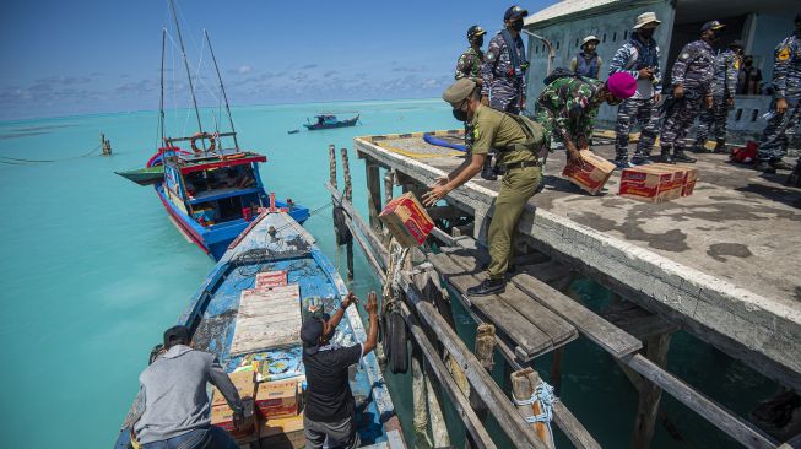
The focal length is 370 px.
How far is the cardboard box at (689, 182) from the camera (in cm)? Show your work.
Endpoints: (692, 168), (687, 196)
True span: about 34.5 cm
Span in the image = sqrt((692 - 687)^2 + (196 - 168)^2) = 28 px
Distance from the camera = focal length * true span / span in the image = 370 * 34.5 / 28 = 455.9 cm
